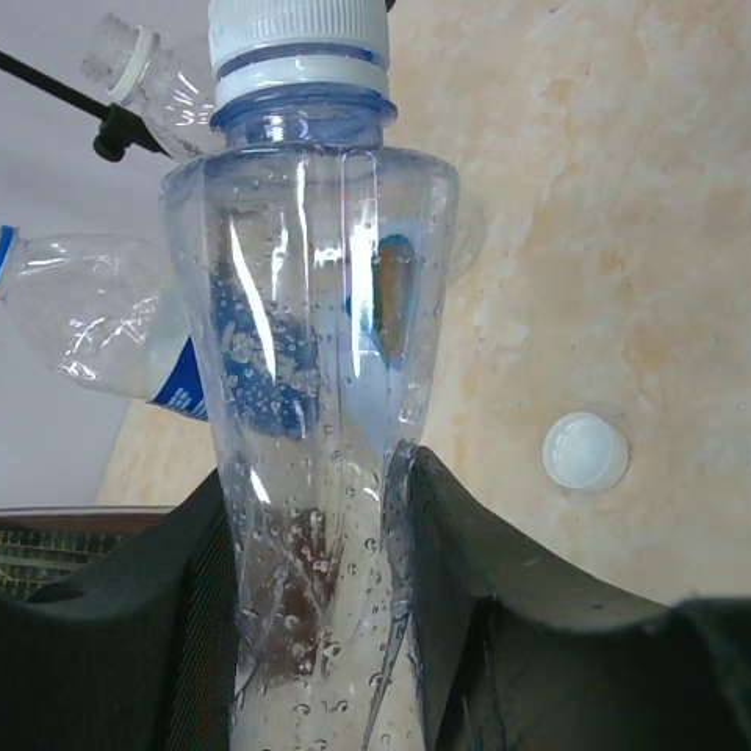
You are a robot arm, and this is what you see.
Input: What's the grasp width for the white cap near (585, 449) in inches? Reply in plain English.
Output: 1.3 in wide.
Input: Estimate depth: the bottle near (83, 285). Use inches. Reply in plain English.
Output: The bottle near (83, 285) sits about 10.4 in away.
